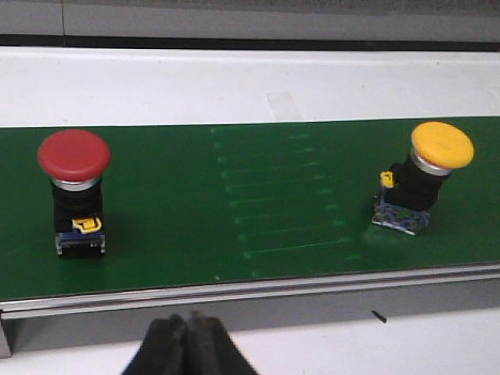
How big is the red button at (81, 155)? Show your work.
Actual size ≈ 3.8 cm
Opposite edges: (37, 155), (109, 155)
Apparent size = 109 - 37 = 72 px
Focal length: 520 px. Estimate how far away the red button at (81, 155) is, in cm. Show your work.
Depth = focal length × actual size / apparent size = 520 × 3.8 / 72 = 27.4 cm
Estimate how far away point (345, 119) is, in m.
0.56
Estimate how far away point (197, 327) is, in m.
0.11
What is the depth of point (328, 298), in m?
0.42
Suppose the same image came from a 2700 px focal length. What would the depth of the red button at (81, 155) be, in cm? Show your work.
Depth = focal length × actual size / apparent size = 2700 × 3.8 / 72 = 142.5 cm
